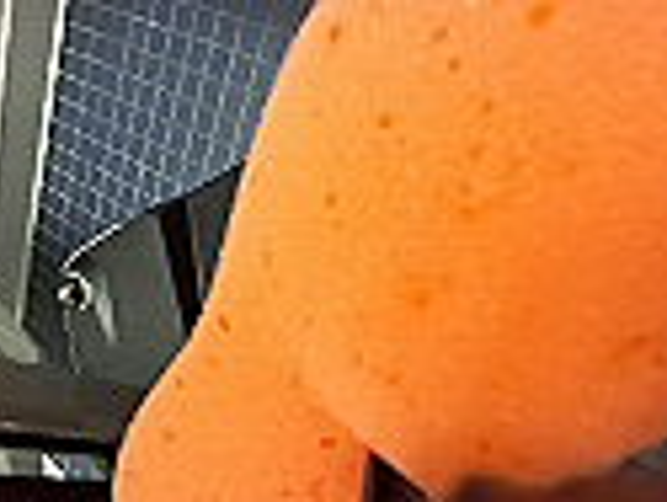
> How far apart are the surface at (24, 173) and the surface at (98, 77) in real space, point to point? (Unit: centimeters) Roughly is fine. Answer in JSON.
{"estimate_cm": 31}
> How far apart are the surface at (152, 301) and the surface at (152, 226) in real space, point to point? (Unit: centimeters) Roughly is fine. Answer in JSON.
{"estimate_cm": 9}
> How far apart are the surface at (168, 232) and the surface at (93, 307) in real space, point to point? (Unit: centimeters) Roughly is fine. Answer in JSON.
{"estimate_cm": 17}
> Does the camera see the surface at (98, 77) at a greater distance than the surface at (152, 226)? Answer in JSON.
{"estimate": true}
